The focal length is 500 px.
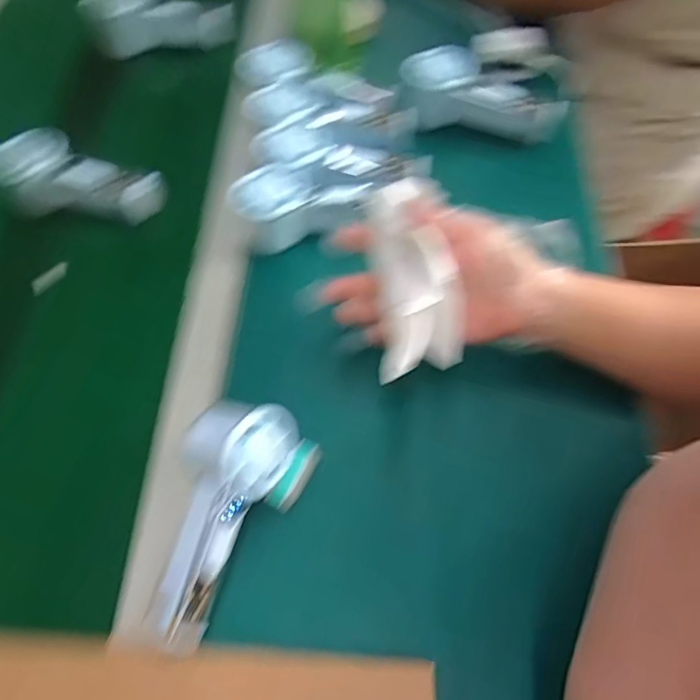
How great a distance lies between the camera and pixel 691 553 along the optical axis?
255 mm

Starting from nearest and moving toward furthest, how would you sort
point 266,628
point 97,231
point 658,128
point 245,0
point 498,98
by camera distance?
point 266,628, point 498,98, point 97,231, point 658,128, point 245,0

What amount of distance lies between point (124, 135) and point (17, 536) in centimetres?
52.5

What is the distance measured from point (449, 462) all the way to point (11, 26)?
2.258 feet

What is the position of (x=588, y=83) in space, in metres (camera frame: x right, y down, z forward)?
(0.324, -0.361, 0.683)

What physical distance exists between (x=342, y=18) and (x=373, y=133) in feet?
0.845

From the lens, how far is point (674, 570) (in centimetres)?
26.0

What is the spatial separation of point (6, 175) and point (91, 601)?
17.52 inches

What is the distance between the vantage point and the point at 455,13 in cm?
63.7

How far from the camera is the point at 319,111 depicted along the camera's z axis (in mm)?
499

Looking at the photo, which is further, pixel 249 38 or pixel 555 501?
pixel 249 38

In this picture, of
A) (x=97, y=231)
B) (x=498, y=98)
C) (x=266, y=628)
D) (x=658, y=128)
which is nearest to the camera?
(x=266, y=628)

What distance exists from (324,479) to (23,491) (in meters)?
0.373

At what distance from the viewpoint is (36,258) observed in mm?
569

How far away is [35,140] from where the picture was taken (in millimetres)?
495

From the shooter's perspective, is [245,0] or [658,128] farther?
[245,0]

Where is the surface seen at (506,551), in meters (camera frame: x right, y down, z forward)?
(0.120, 0.154, 0.385)

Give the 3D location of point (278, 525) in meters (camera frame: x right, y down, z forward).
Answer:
(-0.056, 0.138, 0.397)

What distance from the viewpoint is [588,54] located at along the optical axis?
0.645 m

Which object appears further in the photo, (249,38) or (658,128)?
(249,38)

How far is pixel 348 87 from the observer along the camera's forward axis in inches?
20.89

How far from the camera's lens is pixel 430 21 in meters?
0.657

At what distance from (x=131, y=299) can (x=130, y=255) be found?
5.3 centimetres
